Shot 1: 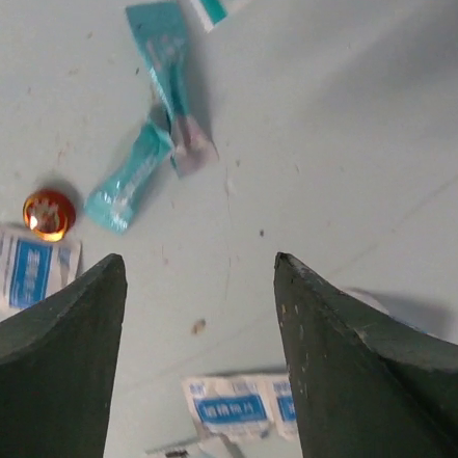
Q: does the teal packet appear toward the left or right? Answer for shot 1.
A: Left.
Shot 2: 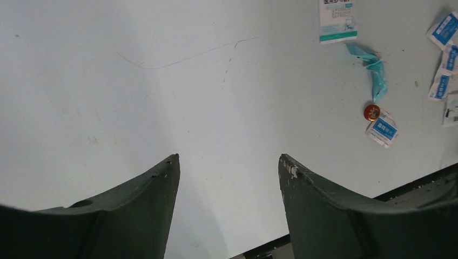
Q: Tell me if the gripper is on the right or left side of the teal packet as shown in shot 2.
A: Left.
